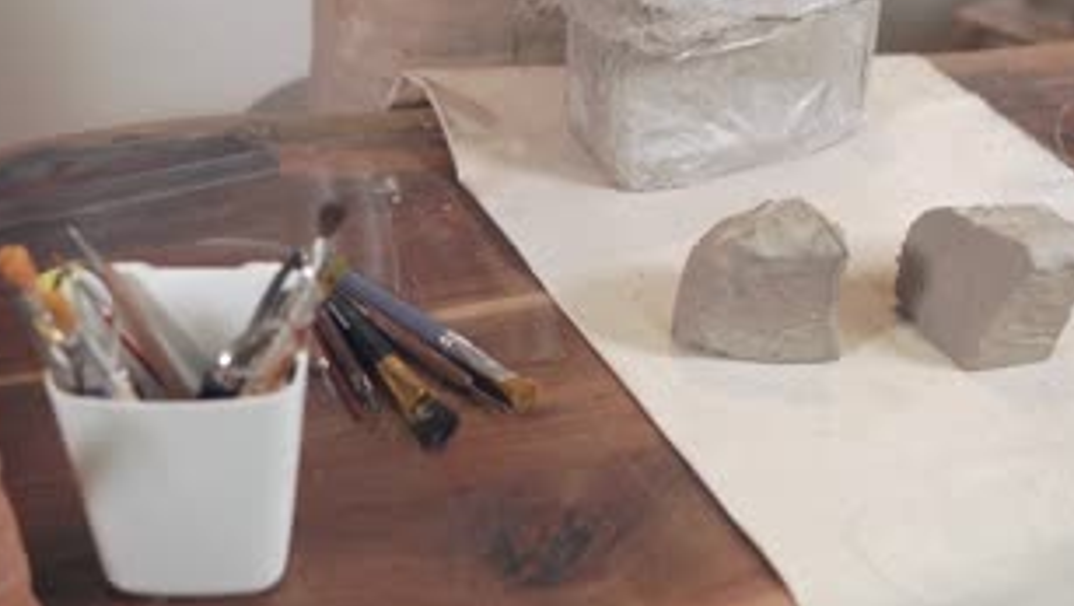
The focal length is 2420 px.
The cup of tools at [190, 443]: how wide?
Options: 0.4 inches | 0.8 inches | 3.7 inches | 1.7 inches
3.7 inches
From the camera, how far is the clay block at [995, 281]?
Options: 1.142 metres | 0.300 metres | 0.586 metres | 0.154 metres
1.142 metres
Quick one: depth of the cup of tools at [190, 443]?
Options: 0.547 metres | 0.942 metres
0.942 metres
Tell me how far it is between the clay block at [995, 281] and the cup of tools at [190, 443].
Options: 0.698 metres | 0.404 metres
0.404 metres
